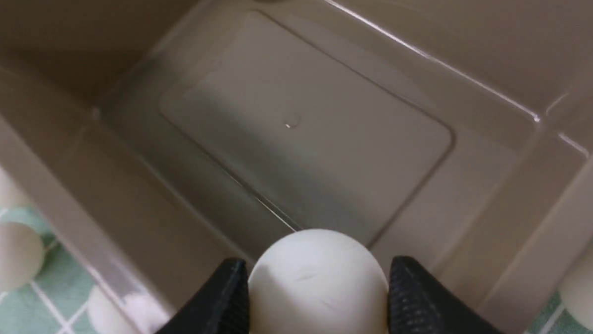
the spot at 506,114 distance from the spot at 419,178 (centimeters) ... 7
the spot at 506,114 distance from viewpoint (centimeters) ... 27
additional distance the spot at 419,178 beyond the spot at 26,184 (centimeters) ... 7
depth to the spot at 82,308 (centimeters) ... 26
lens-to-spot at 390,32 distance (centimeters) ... 30
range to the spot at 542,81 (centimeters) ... 24
